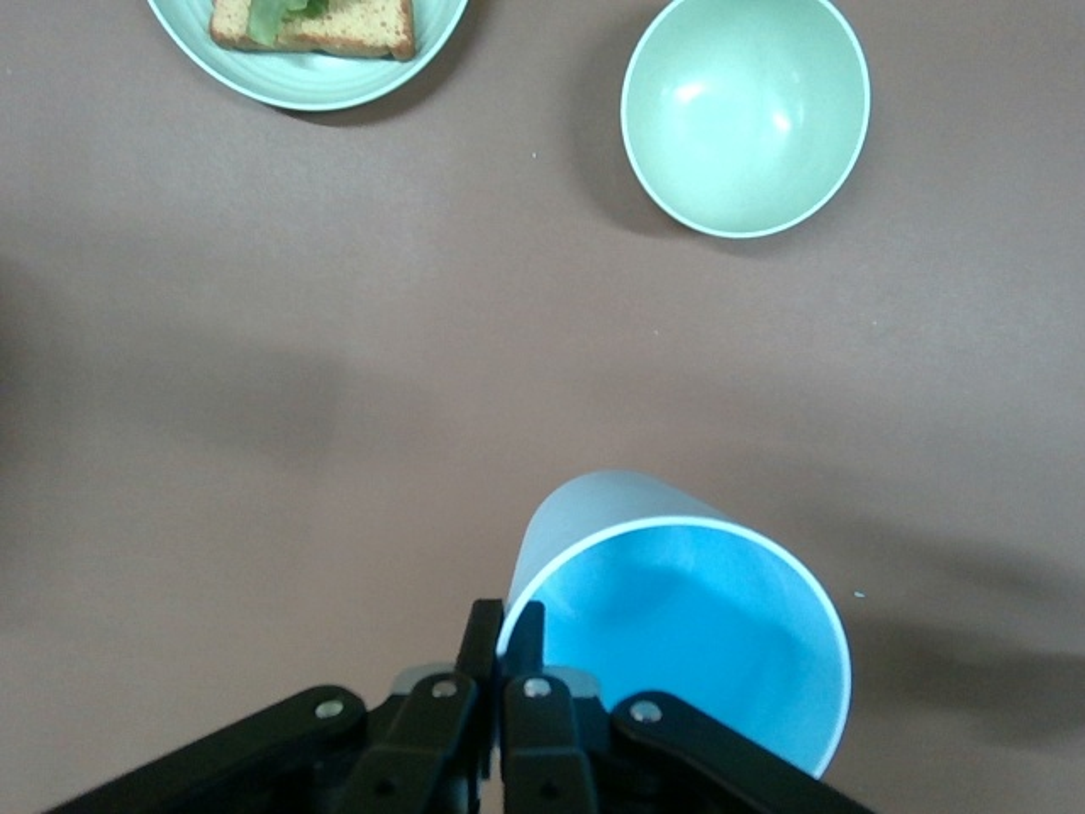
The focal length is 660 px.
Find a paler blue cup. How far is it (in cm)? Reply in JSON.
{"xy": [668, 597], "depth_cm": 22.5}
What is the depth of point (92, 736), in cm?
49.4
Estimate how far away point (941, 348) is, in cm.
43.8
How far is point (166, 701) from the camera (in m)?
0.488
